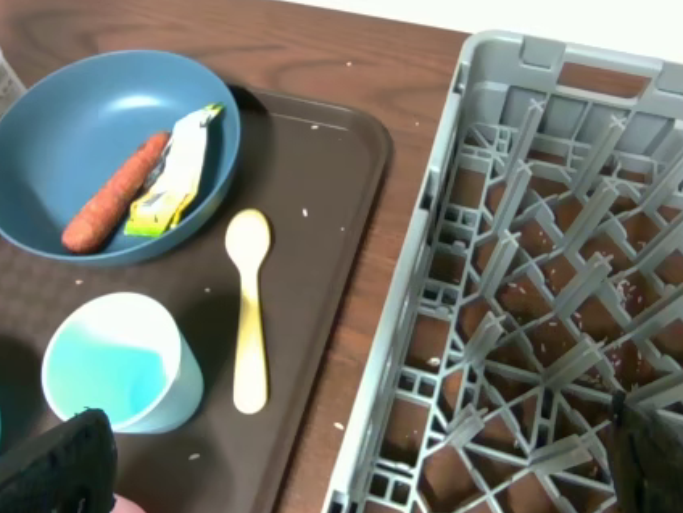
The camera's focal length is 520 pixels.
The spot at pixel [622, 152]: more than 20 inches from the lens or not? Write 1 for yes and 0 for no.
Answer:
0
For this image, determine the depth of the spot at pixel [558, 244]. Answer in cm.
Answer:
approx. 38.9 centimeters
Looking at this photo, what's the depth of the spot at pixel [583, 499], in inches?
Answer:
approx. 12.3 inches
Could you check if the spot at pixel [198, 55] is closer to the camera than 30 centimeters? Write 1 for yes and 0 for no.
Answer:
0
